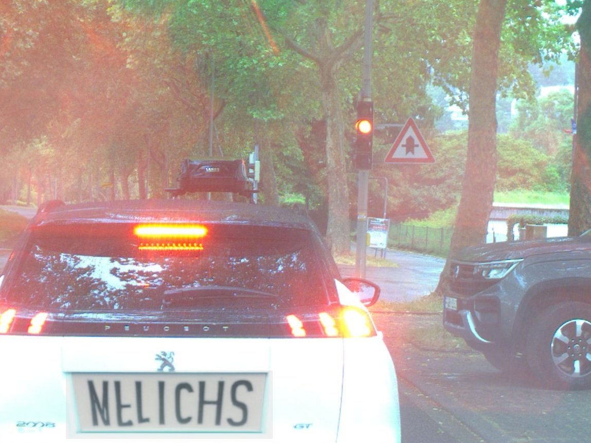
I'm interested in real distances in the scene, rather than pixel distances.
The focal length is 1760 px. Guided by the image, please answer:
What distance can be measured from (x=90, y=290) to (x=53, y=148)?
0.53 meters

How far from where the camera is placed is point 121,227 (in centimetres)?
616

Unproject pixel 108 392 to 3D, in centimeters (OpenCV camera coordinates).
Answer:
(-65, 59, 615)

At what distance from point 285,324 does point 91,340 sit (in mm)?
683

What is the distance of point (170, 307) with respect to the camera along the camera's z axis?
6.17 m

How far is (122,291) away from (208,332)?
13.3 inches

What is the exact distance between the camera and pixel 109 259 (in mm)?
6172

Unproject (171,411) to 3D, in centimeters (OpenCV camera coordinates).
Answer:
(-43, 66, 615)

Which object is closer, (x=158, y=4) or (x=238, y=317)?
(x=238, y=317)

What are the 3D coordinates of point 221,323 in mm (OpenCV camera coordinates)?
(-258, 356, 6172)

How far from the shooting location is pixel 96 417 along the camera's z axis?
20.2 ft

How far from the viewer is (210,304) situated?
6202 mm

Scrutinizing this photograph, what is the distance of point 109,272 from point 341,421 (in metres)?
0.98

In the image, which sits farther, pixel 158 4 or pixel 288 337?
pixel 158 4

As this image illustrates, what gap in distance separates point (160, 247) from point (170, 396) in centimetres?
53

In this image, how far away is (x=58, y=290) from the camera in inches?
242

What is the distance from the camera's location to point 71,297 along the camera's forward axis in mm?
6249

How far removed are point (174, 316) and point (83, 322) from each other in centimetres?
33

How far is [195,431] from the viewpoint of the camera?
20.2 ft

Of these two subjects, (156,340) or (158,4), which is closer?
(156,340)

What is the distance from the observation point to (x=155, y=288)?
6.19 m
